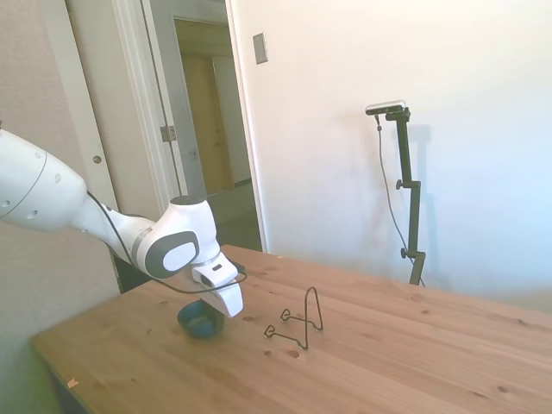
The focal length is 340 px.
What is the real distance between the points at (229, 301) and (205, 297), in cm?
9.5
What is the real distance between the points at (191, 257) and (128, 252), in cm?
12.0
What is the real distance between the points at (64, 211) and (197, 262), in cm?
28.3
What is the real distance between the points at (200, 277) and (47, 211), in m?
0.321
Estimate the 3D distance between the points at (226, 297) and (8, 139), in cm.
44.6
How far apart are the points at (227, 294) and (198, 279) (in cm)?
6.9
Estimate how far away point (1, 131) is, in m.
0.424
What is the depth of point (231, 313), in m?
0.705
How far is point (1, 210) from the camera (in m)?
0.427
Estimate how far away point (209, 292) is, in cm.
74.4
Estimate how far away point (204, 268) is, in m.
0.701
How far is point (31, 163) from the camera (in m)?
0.433
